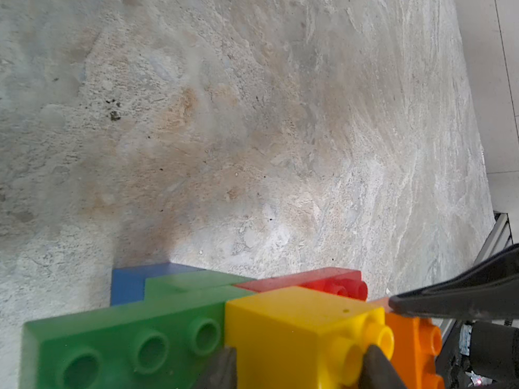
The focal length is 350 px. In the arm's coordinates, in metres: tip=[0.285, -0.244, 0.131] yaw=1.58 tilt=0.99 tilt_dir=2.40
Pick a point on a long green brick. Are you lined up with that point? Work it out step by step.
Long green brick: at (115, 368)
Spot straight below the gripper: (298, 358)
Offset right in the picture: about -0.040 m
Offset up in the picture: about 0.002 m
Picture right, in the arm's axes = (cos(yaw), sin(yaw)) = (cos(1.58), sin(1.58)) = (-0.009, 1.000)
Picture up, in the arm's axes = (-sin(yaw), cos(yaw)) = (-1.000, -0.009)
Move = offset right * picture right + offset up * picture up = -0.040 * (-0.009, 1.000) + 0.002 * (-1.000, -0.009) = (-0.002, -0.040) m
New position = tip + move = (0.285, -0.244) + (-0.002, -0.040) = (0.283, -0.284) m
Length of the move = sqrt((-0.002)^2 + (-0.040)^2) = 0.040 m
Lined up (within 0.02 m)? 0.040 >= 0.02, so no
